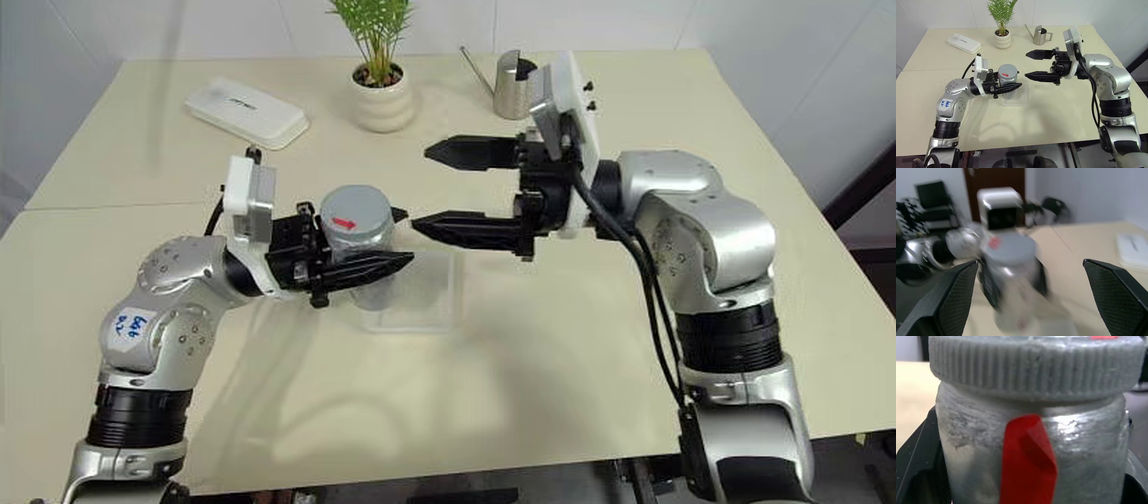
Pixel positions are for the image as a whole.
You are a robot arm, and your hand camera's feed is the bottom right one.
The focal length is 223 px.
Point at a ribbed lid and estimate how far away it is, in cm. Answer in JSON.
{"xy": [1037, 355], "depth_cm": 5.4}
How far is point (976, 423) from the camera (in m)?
0.057
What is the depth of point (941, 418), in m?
0.061
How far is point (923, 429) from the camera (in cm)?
7.2
